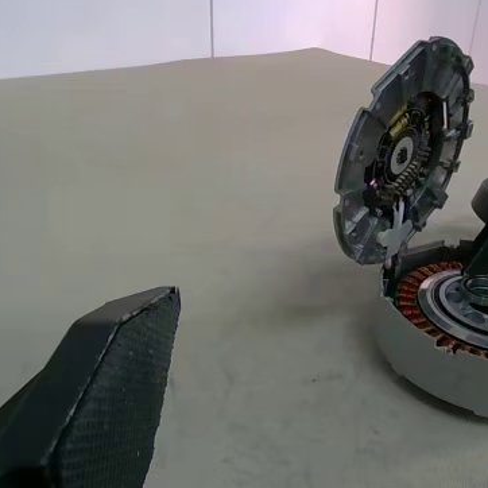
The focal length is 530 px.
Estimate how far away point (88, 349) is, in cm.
7.0
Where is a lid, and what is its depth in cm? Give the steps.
Location: (405, 139)
Edges: (361, 264), (444, 40)
Size in pixels = sqrt((444 - 361)^2 + (264 - 40)^2) = 239 px
Actual size ≈ 8.8 cm
Depth = focal length * actual size / size in pixels = 530 * 8.8 / 239 = 19.5 cm
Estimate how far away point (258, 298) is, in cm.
25.7
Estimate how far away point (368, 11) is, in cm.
88.1
